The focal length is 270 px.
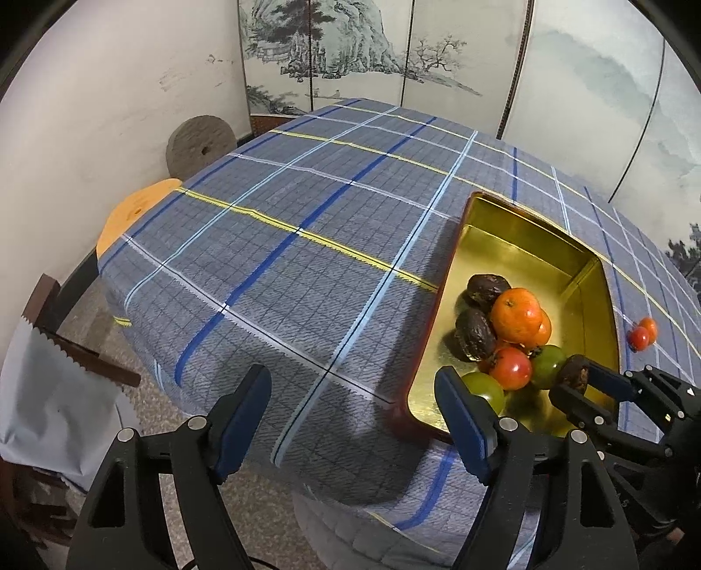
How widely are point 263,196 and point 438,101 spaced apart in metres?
0.953

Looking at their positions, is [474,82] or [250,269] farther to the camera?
[474,82]

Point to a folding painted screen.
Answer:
[394, 52]

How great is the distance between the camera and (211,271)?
23.1cm

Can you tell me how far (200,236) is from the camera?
0.258 meters

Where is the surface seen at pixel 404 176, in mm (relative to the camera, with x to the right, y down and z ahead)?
(72, -164, 337)

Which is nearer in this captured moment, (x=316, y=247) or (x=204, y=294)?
(x=204, y=294)

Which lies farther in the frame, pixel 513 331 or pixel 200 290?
pixel 200 290

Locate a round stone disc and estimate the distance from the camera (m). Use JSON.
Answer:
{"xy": [200, 149], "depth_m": 1.176}

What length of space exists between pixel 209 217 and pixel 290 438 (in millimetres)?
257

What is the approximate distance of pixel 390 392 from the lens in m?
0.177

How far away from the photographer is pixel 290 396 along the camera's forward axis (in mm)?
172

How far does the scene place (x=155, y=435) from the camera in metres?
0.062

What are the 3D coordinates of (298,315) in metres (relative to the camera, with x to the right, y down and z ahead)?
(-0.042, 0.015, 0.208)

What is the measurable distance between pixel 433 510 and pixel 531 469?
122 mm

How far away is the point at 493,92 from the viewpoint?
0.626 meters

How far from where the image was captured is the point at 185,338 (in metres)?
0.190

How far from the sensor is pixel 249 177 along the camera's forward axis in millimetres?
328

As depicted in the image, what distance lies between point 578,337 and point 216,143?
173.5 cm

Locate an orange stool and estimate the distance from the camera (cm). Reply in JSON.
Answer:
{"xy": [131, 215], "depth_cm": 56.3}

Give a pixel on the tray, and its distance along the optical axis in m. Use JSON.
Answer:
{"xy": [526, 219], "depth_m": 0.235}
